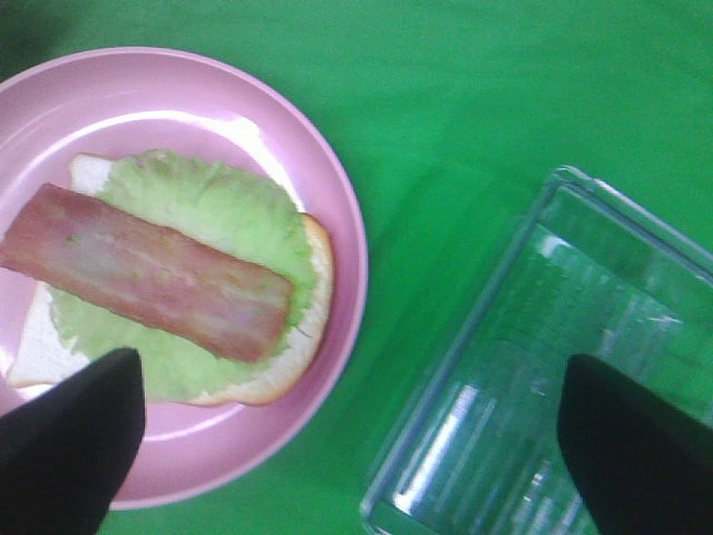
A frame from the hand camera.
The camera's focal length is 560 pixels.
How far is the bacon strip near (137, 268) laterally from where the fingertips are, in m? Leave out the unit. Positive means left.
0.096
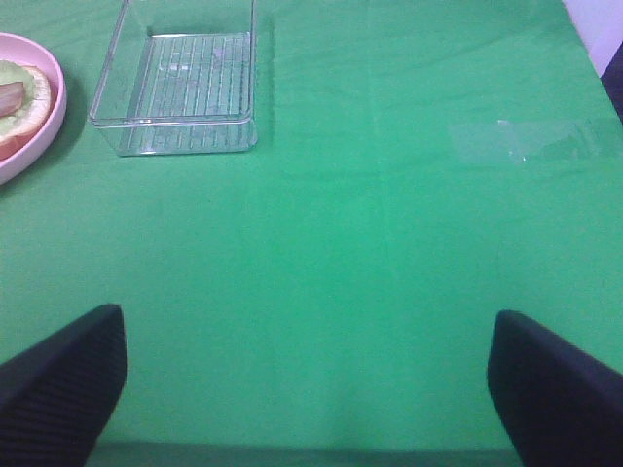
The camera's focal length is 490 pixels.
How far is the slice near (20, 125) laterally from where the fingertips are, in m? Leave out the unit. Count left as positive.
0.244
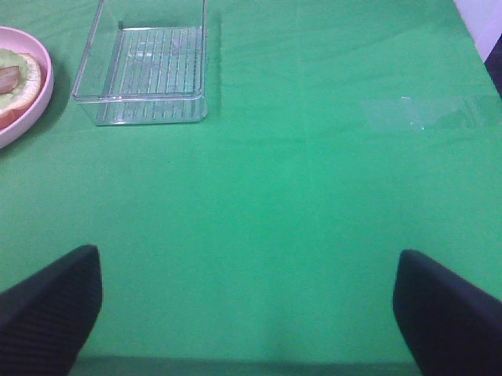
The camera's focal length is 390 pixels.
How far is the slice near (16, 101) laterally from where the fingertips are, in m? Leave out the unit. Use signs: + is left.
0.244
